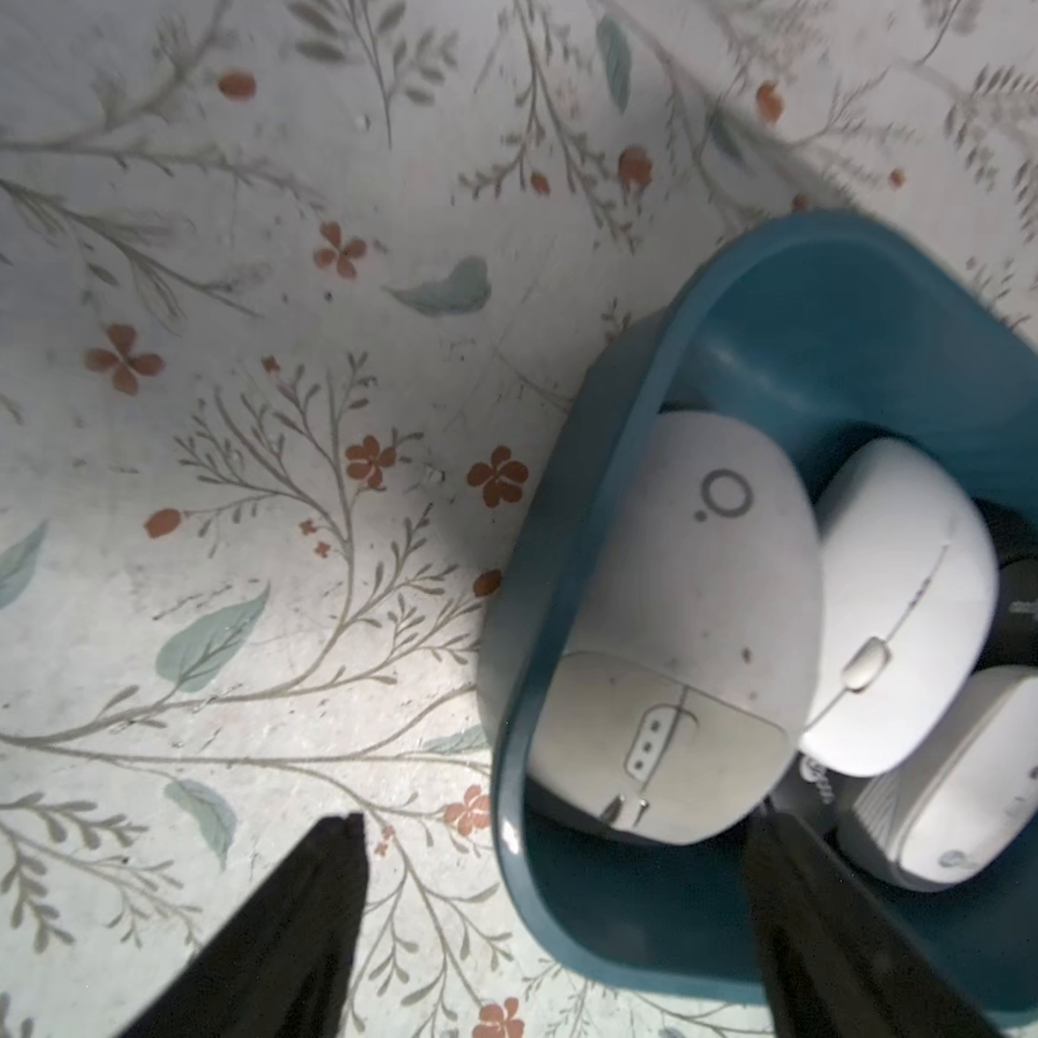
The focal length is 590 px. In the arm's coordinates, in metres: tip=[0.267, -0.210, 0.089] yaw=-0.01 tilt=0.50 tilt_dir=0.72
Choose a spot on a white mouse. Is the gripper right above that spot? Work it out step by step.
White mouse: at (681, 691)
Going straight down, the gripper lands at: (513, 781)
Gap right in the picture ~ 0.036 m
Gap up in the picture ~ 0.011 m
Picture right, in the arm's axes = (cos(yaw), sin(yaw)) = (cos(-0.01), sin(-0.01)) = (1.000, -0.010)
Picture up, in the arm's axes = (-sin(yaw), cos(yaw)) = (0.010, 1.000)
Move = gap right * picture right + gap up * picture up = 0.036 * (1.000, -0.010) + 0.011 * (0.010, 1.000) = (0.036, 0.011) m
Target = tip + move = (0.267, -0.210) + (0.036, 0.011) = (0.303, -0.199) m
Distance to move = sqrt(0.036**2 + 0.011**2) = 0.038 m
Lined up (within 0.02 m)? 0.038 >= 0.02, so no
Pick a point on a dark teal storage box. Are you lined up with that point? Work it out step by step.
Dark teal storage box: at (822, 335)
Going straight down, the gripper lands at: (513, 781)
Gap right in the picture ~ 0.103 m
Gap up in the picture ~ 0.084 m
Picture right, in the arm's axes = (cos(yaw), sin(yaw)) = (cos(-0.01), sin(-0.01)) = (1.000, -0.010)
Picture up, in the arm's axes = (-sin(yaw), cos(yaw)) = (0.010, 1.000)
Move = gap right * picture right + gap up * picture up = 0.103 * (1.000, -0.010) + 0.084 * (0.010, 1.000) = (0.104, 0.083) m
Target = tip + move = (0.267, -0.210) + (0.104, 0.083) = (0.371, -0.127) m
Distance to move = sqrt(0.104**2 + 0.083**2) = 0.133 m
Lined up (within 0.02 m)? 0.133 >= 0.02, so no
